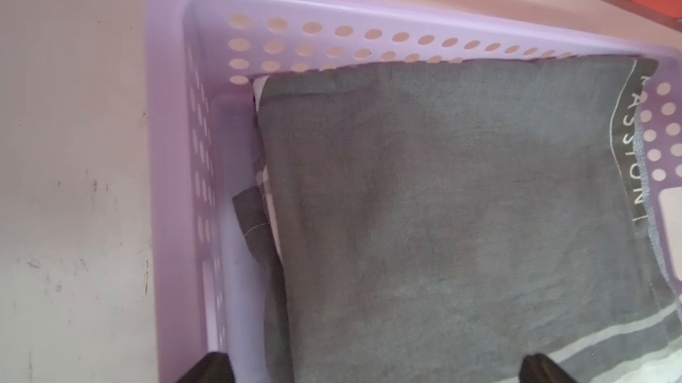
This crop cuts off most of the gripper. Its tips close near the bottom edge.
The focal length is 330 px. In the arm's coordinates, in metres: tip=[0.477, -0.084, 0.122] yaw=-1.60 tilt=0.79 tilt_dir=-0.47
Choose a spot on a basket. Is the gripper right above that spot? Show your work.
Basket: pixel (226, 31)
Going straight down, the gripper lands at: (329, 340)
Gap right in the image: about -0.048 m
Gap up in the image: about 0.118 m
Image right, in the arm's axes = (cos(yaw), sin(yaw)) = (cos(-1.60), sin(-1.60)) = (-0.029, -1.000)
Image up, in the arm's axes = (-sin(yaw), cos(yaw)) = (1.000, -0.029)
Move = gap right * image right + gap up * image up = -0.048 * (-0.029, -1.000) + 0.118 * (1.000, -0.029) = (0.119, 0.045) m
Target = tip + move = (0.477, -0.084) + (0.119, 0.045) = (0.596, -0.039) m
Length of the move = sqrt(0.119^2 + 0.045^2) = 0.127 m
Lined up (within 0.02 m)? 0.127 >= 0.02, so no
